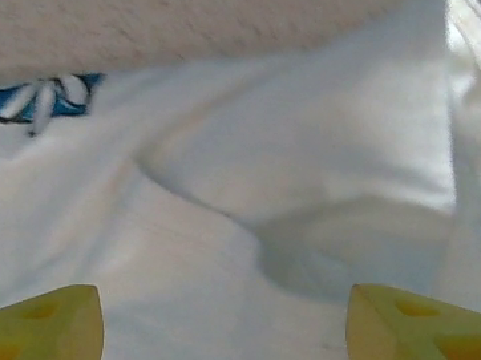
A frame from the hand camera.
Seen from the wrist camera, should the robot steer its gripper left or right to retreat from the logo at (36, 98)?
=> right
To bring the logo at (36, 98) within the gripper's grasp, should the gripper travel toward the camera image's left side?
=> yes
